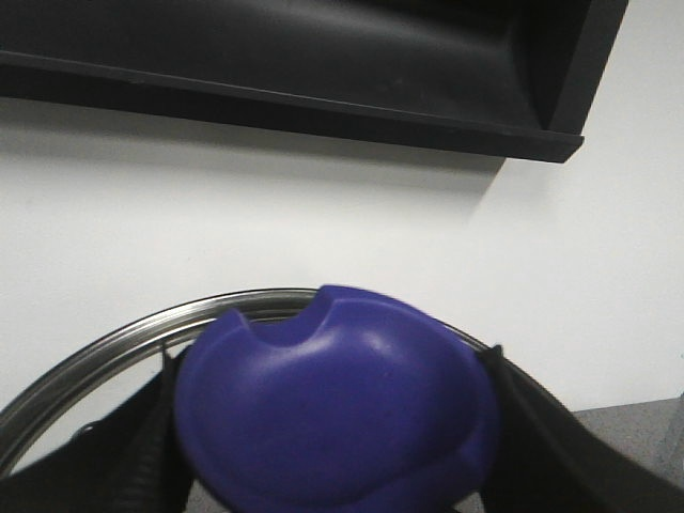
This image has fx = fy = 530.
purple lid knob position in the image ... <337, 410>
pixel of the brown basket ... can't see any brown basket
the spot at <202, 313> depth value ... 0.191 metres
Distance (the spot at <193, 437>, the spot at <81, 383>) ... 0.099 metres
